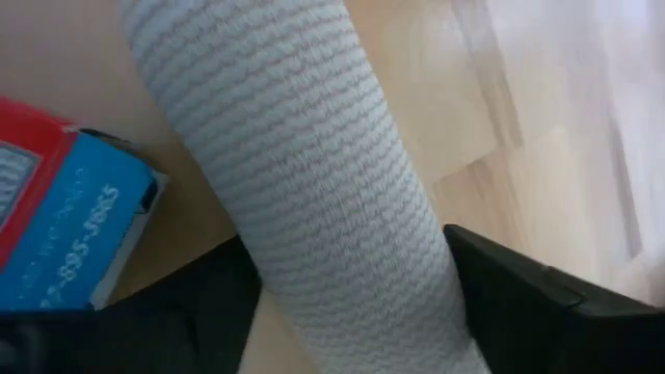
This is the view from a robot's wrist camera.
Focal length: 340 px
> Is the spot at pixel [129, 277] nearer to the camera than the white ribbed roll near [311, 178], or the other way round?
The white ribbed roll near [311, 178].
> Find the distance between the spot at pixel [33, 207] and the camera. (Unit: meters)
0.067 m.
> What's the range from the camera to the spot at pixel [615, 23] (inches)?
7.0 in.
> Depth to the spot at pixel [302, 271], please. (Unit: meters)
0.078 m.
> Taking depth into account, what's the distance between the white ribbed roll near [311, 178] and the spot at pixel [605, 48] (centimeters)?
19.4 cm.
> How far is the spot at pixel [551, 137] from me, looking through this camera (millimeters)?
163 mm.
